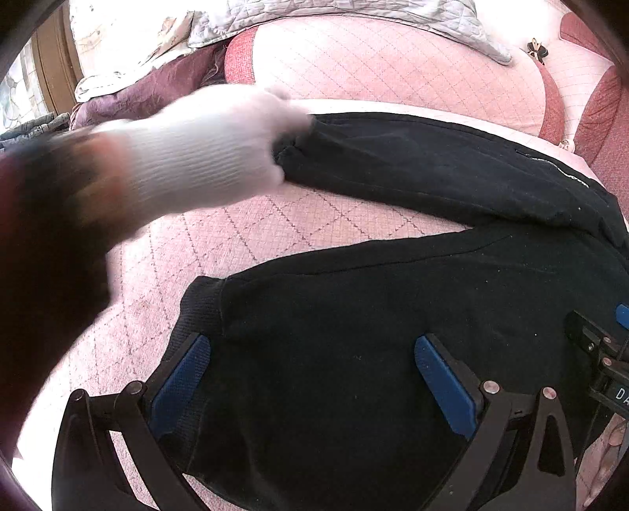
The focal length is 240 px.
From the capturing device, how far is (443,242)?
140 millimetres

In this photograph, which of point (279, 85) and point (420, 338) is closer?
point (420, 338)

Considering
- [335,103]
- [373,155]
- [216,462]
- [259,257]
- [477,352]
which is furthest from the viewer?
[335,103]

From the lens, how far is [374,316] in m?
0.114

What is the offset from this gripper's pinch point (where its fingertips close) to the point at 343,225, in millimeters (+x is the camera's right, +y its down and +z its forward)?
(21, -61, 28)

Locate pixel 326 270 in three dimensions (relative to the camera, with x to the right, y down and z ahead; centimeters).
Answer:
(0.7, 0.3, 13.1)

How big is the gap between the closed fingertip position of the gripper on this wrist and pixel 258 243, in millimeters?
65

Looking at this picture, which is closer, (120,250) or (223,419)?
(223,419)

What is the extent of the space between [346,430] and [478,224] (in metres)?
0.160

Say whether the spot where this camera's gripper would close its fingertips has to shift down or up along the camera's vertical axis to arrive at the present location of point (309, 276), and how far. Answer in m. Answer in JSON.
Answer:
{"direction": "up", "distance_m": 0.028}

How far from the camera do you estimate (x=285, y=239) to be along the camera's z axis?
15.5 centimetres

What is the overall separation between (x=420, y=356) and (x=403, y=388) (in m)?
0.016

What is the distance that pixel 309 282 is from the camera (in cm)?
12.6

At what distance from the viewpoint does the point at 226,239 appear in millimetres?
161

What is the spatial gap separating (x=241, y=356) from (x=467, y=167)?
227 millimetres

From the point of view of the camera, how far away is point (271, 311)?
4.52 inches

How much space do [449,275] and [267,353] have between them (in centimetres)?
10.9

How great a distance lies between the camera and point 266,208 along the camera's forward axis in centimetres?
17.5

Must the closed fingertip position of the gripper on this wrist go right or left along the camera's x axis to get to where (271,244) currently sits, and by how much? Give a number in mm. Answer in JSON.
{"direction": "left", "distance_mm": 26}

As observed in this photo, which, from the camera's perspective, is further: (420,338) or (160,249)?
(160,249)

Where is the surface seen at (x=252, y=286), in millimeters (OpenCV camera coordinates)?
(-31, 11, 122)

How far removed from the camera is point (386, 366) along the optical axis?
101 millimetres

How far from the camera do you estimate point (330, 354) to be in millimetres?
105

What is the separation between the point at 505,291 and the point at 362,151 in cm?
15.4

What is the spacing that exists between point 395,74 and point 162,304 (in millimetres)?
493

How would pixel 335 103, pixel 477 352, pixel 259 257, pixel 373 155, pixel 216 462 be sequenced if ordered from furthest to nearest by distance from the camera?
pixel 335 103
pixel 373 155
pixel 259 257
pixel 477 352
pixel 216 462

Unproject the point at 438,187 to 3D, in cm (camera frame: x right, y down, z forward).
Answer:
(9.2, -5.6, 15.4)
